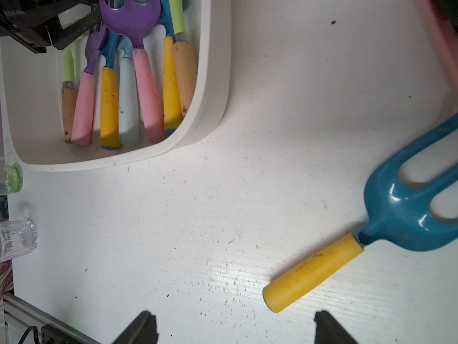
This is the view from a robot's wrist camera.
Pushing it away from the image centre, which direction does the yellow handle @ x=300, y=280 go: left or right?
right
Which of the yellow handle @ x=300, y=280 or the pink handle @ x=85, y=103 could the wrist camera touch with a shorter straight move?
the yellow handle
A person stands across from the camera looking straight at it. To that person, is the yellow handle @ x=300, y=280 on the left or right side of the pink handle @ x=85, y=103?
left
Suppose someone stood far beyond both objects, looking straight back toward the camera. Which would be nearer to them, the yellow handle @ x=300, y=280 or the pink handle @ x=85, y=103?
the pink handle
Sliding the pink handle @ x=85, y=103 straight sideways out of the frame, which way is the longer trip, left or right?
right
